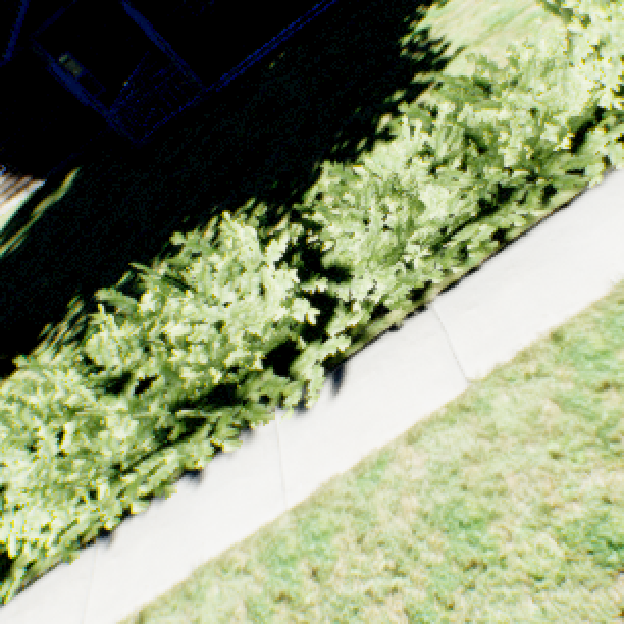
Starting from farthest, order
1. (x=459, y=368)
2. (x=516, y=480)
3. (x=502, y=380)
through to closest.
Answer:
(x=459, y=368), (x=502, y=380), (x=516, y=480)

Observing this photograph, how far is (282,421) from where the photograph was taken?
227 inches

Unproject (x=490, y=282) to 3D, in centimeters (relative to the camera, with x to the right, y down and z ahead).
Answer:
(152, -25, 534)

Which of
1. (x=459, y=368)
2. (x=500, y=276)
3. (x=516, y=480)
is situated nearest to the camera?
(x=516, y=480)

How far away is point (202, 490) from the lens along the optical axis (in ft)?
20.3

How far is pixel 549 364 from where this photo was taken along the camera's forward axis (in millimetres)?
4388

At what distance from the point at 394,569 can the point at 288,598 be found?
0.89 meters

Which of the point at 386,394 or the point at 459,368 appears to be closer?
the point at 459,368

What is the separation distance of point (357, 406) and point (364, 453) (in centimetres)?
50

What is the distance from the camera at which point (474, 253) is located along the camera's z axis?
18.7 ft

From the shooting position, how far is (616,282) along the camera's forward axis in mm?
4436

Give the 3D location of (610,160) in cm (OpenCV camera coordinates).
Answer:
(249, -127, 510)

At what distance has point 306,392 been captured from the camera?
607cm

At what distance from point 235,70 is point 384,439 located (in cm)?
1369

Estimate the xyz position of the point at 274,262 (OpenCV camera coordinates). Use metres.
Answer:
(-0.31, -0.46, 6.00)

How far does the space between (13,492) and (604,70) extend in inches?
269

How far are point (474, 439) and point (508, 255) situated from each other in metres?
1.75

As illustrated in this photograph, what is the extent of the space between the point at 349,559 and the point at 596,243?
295 cm

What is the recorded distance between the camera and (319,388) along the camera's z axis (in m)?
5.65

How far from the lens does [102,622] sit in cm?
592

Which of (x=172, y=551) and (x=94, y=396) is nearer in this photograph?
(x=172, y=551)

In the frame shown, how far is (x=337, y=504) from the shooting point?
4.92m

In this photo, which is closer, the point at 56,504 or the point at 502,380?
the point at 502,380
